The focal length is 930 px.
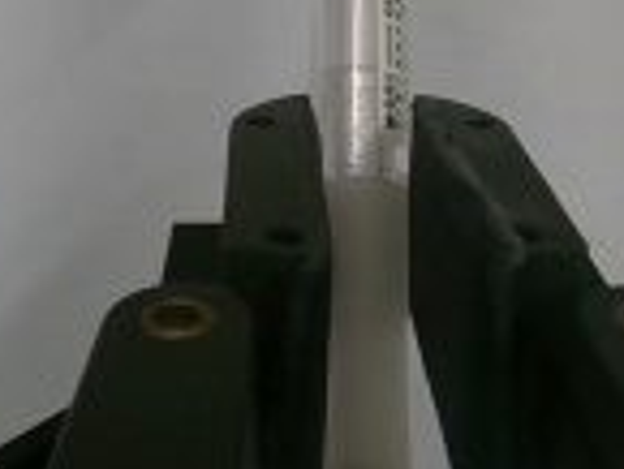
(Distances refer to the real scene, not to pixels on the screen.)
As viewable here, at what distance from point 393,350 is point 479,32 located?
0.11m

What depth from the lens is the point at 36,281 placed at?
0.521 ft

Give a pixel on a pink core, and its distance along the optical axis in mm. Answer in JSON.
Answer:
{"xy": [359, 40], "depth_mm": 102}

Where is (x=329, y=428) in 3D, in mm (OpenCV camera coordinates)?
(2, 19, 96)

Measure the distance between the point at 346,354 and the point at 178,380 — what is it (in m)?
0.03

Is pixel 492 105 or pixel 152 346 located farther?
pixel 492 105

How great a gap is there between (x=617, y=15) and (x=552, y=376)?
0.14m

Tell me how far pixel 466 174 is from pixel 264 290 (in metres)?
0.02

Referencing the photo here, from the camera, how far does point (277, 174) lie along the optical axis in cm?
9.3

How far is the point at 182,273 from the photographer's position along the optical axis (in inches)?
3.48

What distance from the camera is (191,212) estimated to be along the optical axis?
166mm

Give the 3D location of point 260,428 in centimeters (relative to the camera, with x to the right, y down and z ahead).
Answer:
(-0.5, 1.7, 8.4)

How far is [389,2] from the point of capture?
0.341 feet

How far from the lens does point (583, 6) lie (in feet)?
0.64

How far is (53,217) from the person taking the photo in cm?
16.3

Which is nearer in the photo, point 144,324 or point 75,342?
point 144,324

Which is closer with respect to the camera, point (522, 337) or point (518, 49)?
point (522, 337)

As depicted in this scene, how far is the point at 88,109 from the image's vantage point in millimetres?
171
